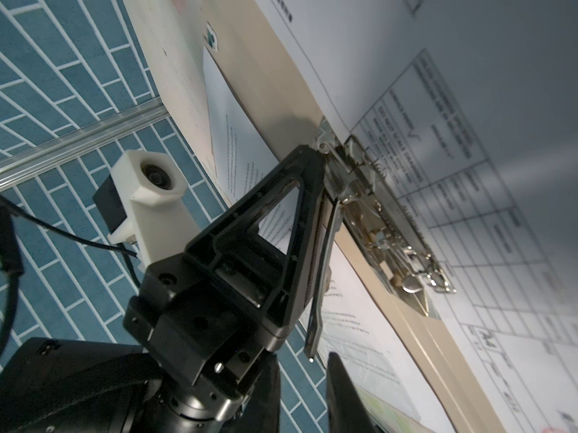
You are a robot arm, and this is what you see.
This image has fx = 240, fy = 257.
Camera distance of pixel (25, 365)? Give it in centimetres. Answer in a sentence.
Pixel (25, 365) is at a depth of 11.8 cm.
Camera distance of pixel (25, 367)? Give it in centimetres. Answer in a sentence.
Pixel (25, 367) is at a depth of 11.7 cm.
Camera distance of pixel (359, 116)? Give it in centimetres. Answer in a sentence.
Pixel (359, 116) is at a depth of 8.9 cm.
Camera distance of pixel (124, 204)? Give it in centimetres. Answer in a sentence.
Pixel (124, 204) is at a depth of 14.8 cm.
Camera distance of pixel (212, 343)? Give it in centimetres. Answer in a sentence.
Pixel (212, 343) is at a depth of 10.4 cm.
